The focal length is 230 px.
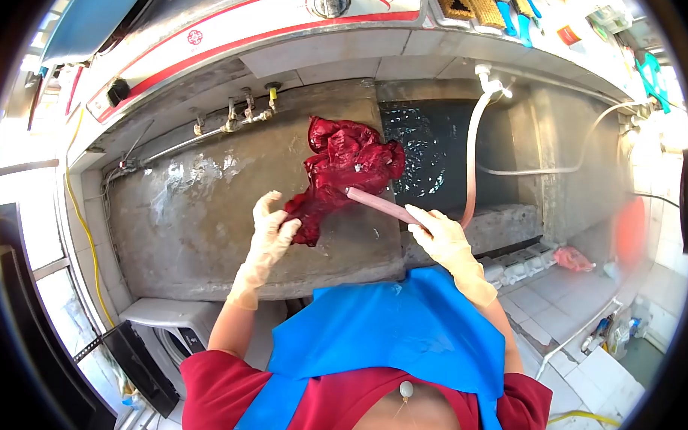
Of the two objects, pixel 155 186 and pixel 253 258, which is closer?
pixel 253 258

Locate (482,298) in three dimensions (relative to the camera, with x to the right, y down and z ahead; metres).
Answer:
(0.239, 0.149, 0.331)

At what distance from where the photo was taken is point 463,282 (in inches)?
14.00

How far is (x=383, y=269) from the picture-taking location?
0.65m

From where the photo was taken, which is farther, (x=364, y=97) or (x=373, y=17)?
(x=364, y=97)

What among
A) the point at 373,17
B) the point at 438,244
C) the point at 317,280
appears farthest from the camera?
the point at 317,280

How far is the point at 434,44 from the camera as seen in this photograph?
33.4 centimetres

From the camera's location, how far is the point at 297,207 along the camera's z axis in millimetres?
445

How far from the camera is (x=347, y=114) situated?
58.7 centimetres

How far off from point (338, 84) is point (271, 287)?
0.61 m

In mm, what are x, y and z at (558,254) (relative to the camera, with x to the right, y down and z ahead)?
(1566, 321, 1122)

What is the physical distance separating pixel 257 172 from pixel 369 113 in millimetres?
353

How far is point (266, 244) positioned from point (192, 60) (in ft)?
1.16

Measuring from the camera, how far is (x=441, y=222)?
0.38m

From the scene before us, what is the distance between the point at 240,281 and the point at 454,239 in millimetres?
387

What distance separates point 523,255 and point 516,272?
0.795ft

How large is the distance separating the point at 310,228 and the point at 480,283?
0.35 meters

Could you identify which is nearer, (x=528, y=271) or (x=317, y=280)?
(x=317, y=280)

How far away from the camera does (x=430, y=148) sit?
767mm

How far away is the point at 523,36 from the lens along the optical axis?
0.812ft

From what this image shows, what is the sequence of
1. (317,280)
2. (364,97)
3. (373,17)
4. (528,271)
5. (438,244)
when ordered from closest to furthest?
(373,17) → (438,244) → (364,97) → (317,280) → (528,271)

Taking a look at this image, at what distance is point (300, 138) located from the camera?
1.983ft

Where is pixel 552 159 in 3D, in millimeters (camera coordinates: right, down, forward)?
(782, -193, 583)
